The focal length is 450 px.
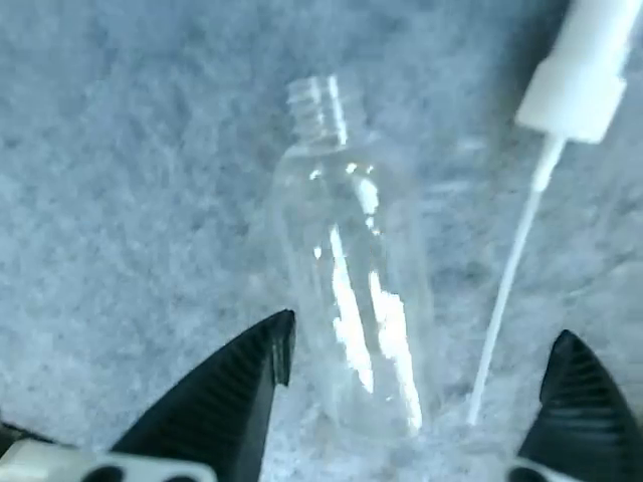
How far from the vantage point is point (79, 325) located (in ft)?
0.601

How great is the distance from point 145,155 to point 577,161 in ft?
0.457

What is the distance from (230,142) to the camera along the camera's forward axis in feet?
0.481

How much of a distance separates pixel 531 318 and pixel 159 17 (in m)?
0.161

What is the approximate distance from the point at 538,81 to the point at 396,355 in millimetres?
106

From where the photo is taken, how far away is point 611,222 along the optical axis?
0.152 m

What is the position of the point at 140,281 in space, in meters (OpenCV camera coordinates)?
(-0.073, 0.015, 0.173)

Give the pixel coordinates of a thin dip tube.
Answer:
[507, 272]

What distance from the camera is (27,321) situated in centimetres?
18.3

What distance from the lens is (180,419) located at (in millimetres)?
87

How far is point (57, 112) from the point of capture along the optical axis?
145 mm

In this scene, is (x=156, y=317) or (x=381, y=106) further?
(x=156, y=317)

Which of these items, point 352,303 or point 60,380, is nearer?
point 352,303

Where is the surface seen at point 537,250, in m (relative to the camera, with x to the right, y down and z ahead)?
(0.071, 0.003, 0.158)

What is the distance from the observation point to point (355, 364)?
17.3 centimetres

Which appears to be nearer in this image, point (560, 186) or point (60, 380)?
point (560, 186)

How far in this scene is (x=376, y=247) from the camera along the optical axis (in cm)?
14.8

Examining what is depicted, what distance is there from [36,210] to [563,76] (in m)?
0.173

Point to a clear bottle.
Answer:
(353, 312)
